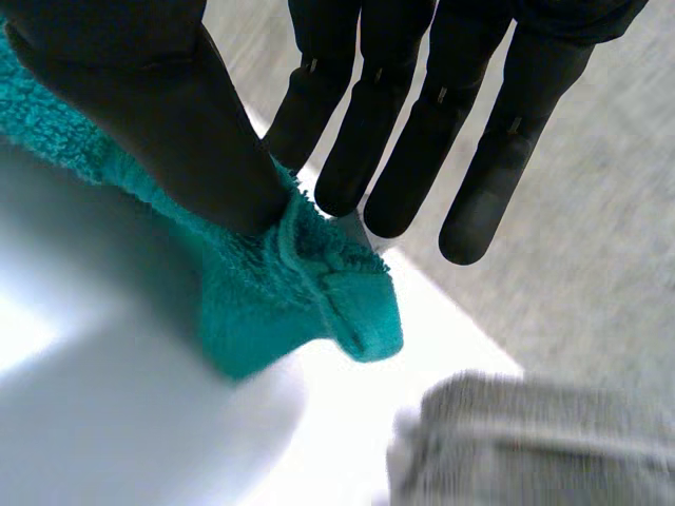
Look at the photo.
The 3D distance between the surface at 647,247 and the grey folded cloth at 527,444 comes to 418 mm.
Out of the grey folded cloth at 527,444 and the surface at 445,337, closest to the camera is the grey folded cloth at 527,444.
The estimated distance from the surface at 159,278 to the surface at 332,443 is 128 mm.
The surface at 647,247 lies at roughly 495 mm from the camera.
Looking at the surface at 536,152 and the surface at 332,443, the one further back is the surface at 536,152.
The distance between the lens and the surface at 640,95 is 460 mm.
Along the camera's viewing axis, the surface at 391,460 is 235 mm out.
